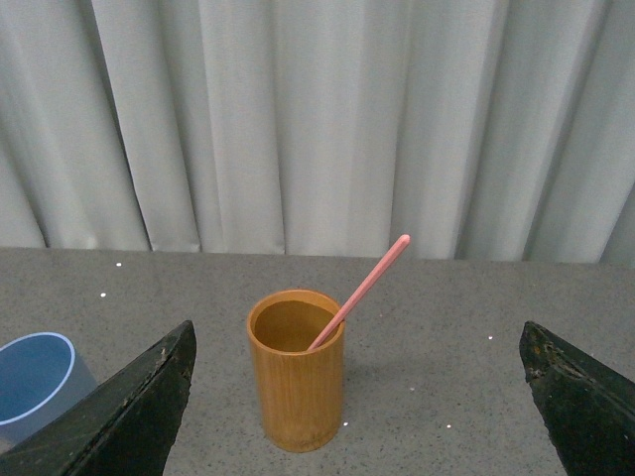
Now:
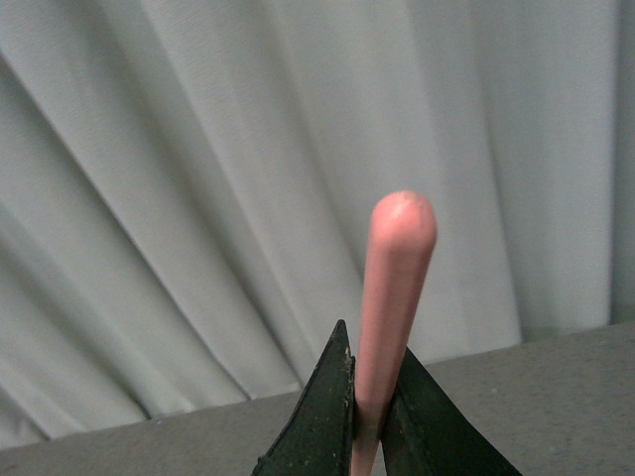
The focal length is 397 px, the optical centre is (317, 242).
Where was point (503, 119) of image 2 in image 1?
[416, 62]
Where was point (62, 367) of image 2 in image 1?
out of view
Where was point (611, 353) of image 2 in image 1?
[445, 272]
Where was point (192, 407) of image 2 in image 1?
[95, 244]
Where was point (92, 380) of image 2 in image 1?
[7, 189]
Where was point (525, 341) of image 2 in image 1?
hidden
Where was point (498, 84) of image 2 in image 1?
[419, 32]
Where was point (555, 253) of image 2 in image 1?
[428, 186]
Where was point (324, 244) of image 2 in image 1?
[259, 110]
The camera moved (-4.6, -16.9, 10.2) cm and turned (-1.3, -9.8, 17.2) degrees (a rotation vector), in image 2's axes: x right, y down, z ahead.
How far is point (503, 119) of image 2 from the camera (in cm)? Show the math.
Match in image 1: (416, 62)
Lens distortion: small
With the camera's turn undone = (416, 62) rotated by (1.3, 9.8, -17.2) degrees = (428, 9)
Parallax in y = 9 − 119 = -110 px
Pixels from centre = 9 − 242 = -233 px
Depth = (focal length × move down − pixels from centre × move ahead) ÷ parallax = (397 × (-16.9) − (-233) × 10.2) ÷ (-110) = (-6709.3 − (-2376.6)) ÷ (-110) = -4332.7 ÷ (-110) = 39.4 cm
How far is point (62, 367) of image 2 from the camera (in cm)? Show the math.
Match in image 1: out of view, so can't triangulate
Depth by eye ≈ 55.3 cm
